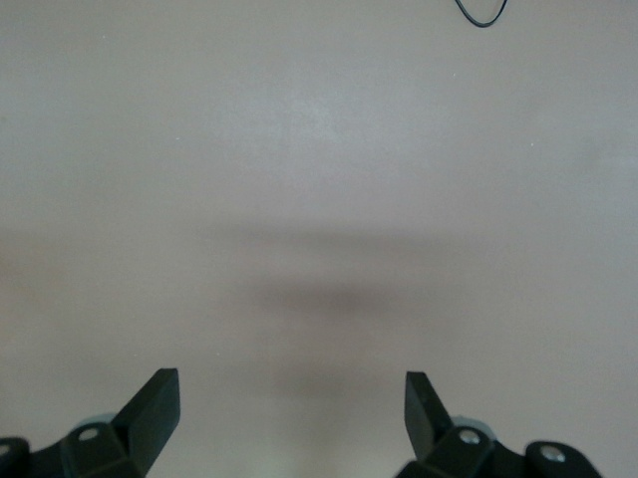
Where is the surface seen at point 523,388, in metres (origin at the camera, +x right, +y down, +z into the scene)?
(0.310, 0.239, 0.621)

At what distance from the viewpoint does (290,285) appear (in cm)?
58.9

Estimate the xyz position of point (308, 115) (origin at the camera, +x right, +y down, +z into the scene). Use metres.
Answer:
(-0.023, -0.165, 0.539)

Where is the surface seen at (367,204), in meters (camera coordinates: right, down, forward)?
(0.060, -0.045, 0.564)

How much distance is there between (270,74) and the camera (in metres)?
0.530

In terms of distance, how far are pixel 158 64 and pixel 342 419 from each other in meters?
0.586

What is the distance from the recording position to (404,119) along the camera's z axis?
0.542 meters

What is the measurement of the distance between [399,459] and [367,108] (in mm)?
607

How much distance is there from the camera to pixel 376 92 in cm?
53.5

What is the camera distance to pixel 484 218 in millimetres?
569

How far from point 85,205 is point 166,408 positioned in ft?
1.749

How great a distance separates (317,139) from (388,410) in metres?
0.447

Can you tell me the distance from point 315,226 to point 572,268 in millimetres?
382

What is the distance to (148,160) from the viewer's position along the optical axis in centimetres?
55.2

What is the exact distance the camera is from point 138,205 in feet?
1.852

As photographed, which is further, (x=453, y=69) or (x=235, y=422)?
(x=235, y=422)

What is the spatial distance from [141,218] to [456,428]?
0.557m

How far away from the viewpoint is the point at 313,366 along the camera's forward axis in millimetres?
613

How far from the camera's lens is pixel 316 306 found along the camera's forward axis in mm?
596

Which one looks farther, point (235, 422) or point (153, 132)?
point (235, 422)
